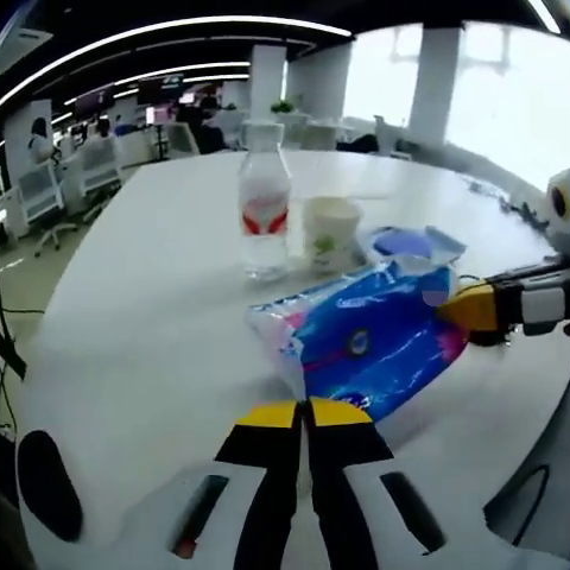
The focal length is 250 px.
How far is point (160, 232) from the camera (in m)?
0.381
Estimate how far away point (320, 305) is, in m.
0.149
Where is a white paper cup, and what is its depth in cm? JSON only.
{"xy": [330, 219], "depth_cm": 26.4}
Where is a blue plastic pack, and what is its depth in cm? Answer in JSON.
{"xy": [361, 339], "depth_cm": 14.4}
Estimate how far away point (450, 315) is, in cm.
15.2
